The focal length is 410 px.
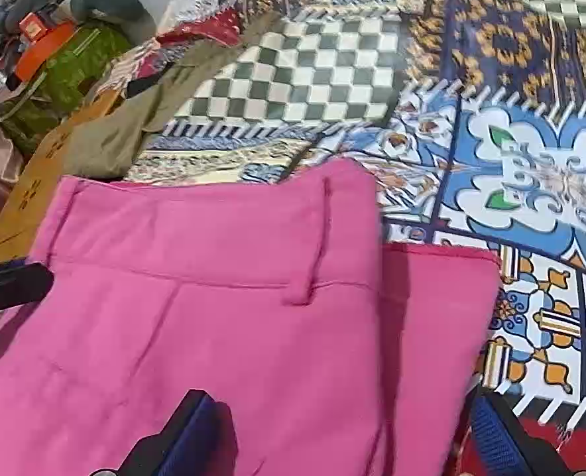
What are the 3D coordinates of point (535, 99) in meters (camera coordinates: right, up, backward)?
(0.154, 0.097, -0.225)

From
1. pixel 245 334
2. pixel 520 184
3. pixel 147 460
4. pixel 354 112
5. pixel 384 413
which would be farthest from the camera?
pixel 354 112

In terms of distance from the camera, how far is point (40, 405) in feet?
0.41

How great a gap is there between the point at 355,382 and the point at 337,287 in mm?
32

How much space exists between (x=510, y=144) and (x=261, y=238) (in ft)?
0.55

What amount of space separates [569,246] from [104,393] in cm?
19.5

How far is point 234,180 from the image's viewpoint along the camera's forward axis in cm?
22.7

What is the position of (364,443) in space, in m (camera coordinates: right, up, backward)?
(0.018, -0.052, -0.094)

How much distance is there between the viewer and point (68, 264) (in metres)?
0.17

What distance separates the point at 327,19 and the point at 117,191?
0.20 m

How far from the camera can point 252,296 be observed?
133mm

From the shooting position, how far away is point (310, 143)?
24.9 cm

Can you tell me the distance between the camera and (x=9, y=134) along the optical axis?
1.54 m

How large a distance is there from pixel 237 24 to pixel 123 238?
1.751 feet

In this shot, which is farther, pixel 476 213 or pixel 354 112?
pixel 354 112

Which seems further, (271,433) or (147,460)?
(271,433)

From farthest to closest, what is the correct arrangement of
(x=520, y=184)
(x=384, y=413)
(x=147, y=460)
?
(x=520, y=184)
(x=384, y=413)
(x=147, y=460)

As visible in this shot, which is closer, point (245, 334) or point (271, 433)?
point (271, 433)

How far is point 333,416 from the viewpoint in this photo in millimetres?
101

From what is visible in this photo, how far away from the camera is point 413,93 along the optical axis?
25.0cm

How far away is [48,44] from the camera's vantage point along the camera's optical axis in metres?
1.23

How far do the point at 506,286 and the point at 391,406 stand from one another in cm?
6.8

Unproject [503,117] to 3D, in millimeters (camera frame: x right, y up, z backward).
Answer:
(128, 80, -225)
